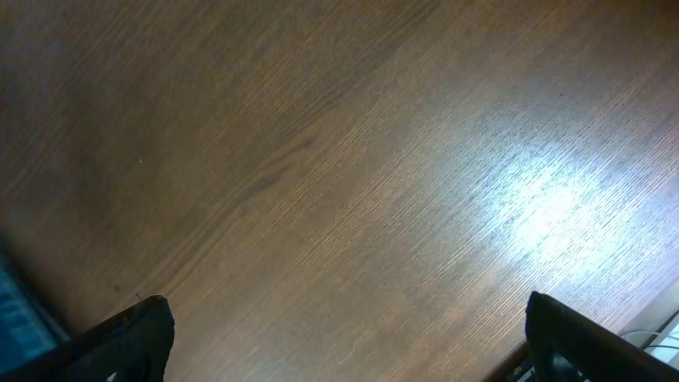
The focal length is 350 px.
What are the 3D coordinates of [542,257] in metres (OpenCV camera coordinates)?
(0.212, 0.070, 0.352)

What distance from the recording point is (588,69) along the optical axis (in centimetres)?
32.6

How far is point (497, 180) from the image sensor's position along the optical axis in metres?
0.34

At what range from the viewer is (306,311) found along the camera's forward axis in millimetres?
352

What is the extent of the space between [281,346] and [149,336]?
0.30 meters

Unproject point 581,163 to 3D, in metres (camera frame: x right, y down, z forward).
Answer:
(0.244, -0.026, 0.339)

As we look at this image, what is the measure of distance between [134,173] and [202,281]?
0.12 meters

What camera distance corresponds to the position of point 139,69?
12.37 inches

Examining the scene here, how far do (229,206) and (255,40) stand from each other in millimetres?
157

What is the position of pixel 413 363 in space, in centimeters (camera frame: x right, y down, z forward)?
(8.2, 18.5, 36.4)

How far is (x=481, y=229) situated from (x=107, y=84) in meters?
0.38

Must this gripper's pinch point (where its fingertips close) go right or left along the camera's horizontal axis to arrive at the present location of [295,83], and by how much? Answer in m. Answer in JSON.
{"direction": "left", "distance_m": 0.038}

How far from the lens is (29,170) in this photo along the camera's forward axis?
1.064ft

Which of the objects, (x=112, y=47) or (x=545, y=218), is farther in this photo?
(x=545, y=218)

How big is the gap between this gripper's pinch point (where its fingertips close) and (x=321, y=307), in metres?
0.27

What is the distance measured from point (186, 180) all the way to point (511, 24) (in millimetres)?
341

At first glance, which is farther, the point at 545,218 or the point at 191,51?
the point at 545,218

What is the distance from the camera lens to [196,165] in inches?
12.91

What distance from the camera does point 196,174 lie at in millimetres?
329

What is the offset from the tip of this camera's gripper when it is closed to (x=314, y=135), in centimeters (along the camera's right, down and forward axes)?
(-2.1, -8.6, 23.3)

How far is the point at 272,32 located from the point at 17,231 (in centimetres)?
31.3

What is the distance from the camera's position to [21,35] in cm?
30.7

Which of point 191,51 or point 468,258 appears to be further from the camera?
point 468,258

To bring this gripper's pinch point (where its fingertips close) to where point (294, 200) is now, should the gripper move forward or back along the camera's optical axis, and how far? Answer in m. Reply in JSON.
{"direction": "forward", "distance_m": 0.241}

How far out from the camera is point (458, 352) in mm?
364
